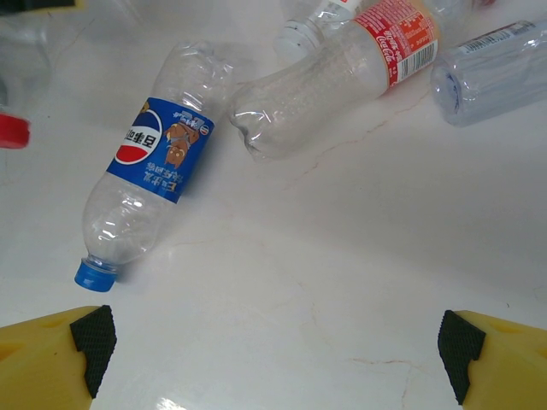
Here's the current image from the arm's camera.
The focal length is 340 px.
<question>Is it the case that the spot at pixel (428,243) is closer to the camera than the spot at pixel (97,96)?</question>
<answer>Yes.</answer>
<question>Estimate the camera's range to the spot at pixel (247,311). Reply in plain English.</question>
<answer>Estimated at 10.1 inches.</answer>
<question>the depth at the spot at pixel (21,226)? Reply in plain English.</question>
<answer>That's 13.7 inches.</answer>
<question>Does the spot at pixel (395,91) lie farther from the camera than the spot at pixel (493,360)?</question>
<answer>Yes.</answer>
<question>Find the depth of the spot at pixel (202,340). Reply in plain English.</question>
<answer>Looks like 10.1 inches.</answer>
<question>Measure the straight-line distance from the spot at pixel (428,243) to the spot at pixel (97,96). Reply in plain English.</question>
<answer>14.7 inches</answer>
